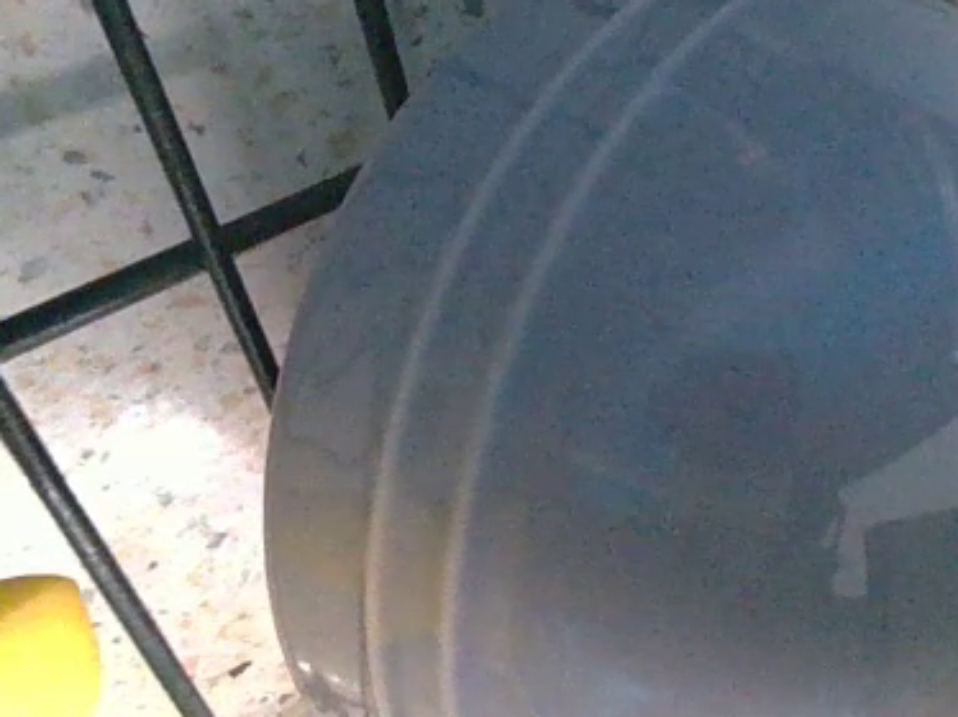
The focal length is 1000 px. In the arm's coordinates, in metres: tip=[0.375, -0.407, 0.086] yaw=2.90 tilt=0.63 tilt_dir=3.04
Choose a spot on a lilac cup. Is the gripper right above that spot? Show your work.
Lilac cup: at (726, 428)
Spot straight below the gripper: (584, 636)
Gap right in the image ≈ 0.009 m
Gap up in the image ≈ 0.024 m
Image right, in the arm's axes = (cos(yaw), sin(yaw)) = (cos(2.90), sin(2.90)) = (-0.971, 0.239)
Image up, in the arm's axes = (-sin(yaw), cos(yaw)) = (-0.239, -0.971)
Move = gap right × image right + gap up × image up = 0.009 × (-0.971, 0.239) + 0.024 × (-0.239, -0.971) = (-0.014, -0.021) m
New position = tip + move = (0.375, -0.407) + (-0.014, -0.021) = (0.361, -0.428) m
Distance to move = √((-0.014)² + (-0.021)²) = 0.025 m
Lined up (within 0.02 m)? 0.025 ≥ 0.02, so no
